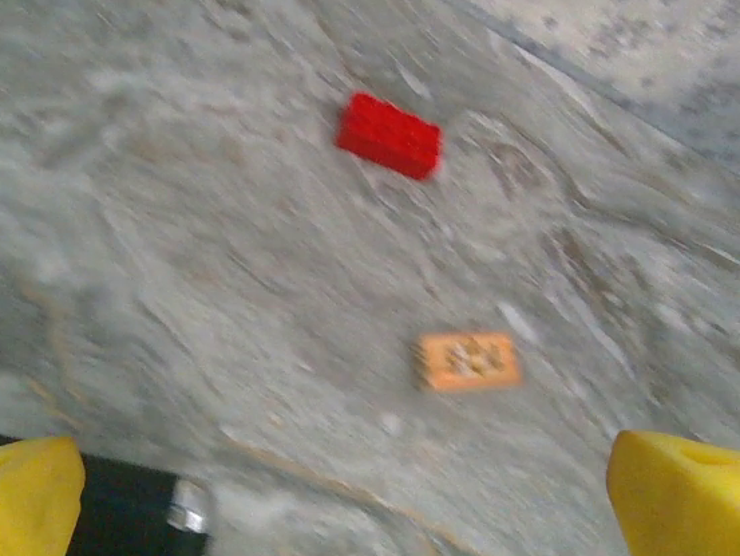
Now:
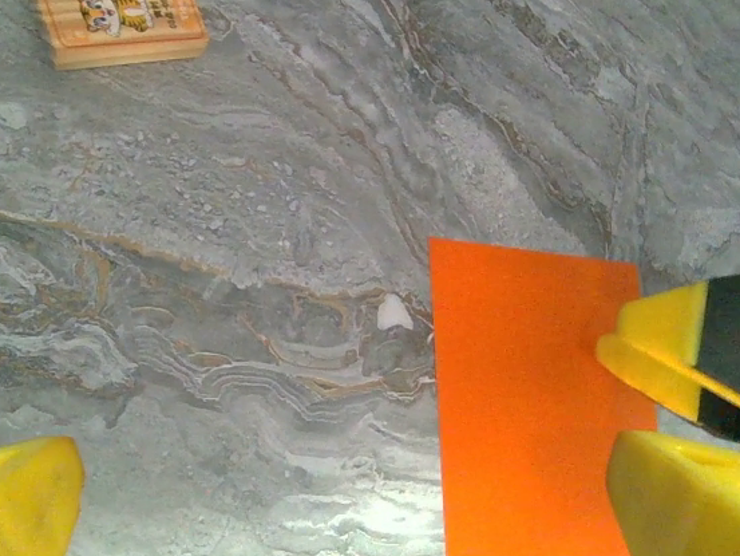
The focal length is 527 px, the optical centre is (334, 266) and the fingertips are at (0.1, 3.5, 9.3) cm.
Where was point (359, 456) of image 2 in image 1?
out of view
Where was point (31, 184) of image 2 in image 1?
[396, 478]
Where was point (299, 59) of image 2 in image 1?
[568, 391]
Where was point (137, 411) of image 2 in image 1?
out of view
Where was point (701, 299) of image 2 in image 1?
out of view
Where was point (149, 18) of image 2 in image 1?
[485, 364]
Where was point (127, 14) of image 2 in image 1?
[473, 361]
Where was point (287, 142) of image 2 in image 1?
[556, 460]
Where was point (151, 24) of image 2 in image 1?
[486, 369]
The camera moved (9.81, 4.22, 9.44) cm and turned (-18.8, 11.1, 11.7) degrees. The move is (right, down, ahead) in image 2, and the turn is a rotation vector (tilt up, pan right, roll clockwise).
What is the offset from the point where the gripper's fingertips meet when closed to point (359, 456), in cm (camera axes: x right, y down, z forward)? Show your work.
Match in image 1: out of view, so can't triangulate
Depth by eye ~ 23.5 cm
Right of the camera = (x - centre x) * depth / focal length = (359 - 334) * 23.5 / 527 = 1.1 cm
Down from the camera = (y - centre y) * depth / focal length = (456 - 266) * 23.5 / 527 = 8.5 cm
From the fingertips = (right, down, depth) - fingertips = (1.1, 8.5, 23.5) - (0.1, 3.5, 9.3) = (1.0, 5.0, 14.2) cm
Would the fingertips close on that exact spot? no
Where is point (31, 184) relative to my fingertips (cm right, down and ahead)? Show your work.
Match in image 1: (396, 478)
Lens distortion: small
With the camera's turn undone = (396, 478) rotated by (18.8, -11.1, -11.7) degrees = (314, 289)
Parallax in x = 314 - 31 = 283 px
Pixels from centre = 314 - 334 = -20 px
Depth = (focal length * move right - pixels from centre * move ahead) / parallax = (527 * 9.81 - (-20) * 9.44) / 283 = (5169.87 - (-188.8)) / 283 = 5358.67 / 283 = 18.9 cm
Right of the camera = (x - centre x) * depth / focal length = (31 - 334) * 18.9 / 527 = -10.9 cm
Down from the camera = (y - centre y) * depth / focal length = (184 - 266) * 18.9 / 527 = -2.9 cm
From the fingertips = (right, down, depth) - fingertips = (-10.9, -2.9, 18.9) - (0.1, 3.5, 9.3) = (-11.0, -6.4, 9.6) cm
Would the fingertips close on that exact spot? no
